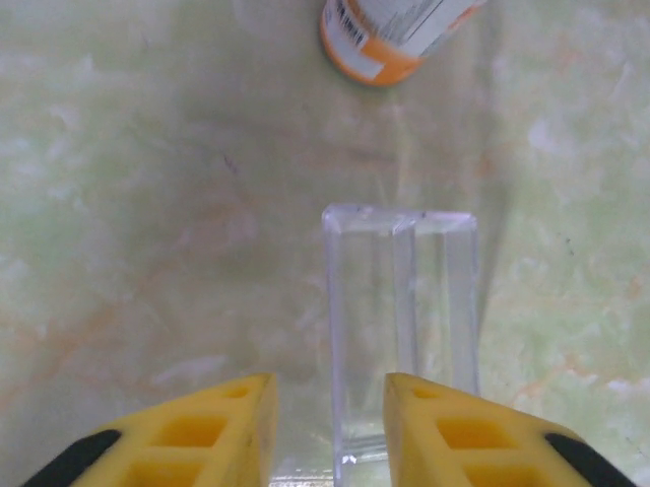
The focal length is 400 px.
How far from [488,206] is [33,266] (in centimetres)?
20.9

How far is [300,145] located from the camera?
184mm

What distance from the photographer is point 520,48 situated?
224 mm

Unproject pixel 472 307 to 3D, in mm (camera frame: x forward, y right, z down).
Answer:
(204, 76, 33)

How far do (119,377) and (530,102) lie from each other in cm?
24.7

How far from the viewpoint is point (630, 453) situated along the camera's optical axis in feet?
0.742

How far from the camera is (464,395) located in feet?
0.256

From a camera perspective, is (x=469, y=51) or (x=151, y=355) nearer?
(x=151, y=355)

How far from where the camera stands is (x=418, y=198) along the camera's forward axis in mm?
200

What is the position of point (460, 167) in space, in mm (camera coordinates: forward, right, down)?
(208, 71, -39)

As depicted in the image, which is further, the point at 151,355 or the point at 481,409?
the point at 151,355

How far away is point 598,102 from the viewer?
0.781 ft

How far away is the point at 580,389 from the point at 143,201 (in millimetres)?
245

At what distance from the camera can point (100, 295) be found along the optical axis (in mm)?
157

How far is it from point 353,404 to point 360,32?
16.0cm

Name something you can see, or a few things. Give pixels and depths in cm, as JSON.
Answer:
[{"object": "orange-capped bottle", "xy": [386, 41], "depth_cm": 15.6}]

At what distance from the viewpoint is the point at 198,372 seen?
6.50 inches

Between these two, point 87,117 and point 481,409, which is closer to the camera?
point 481,409
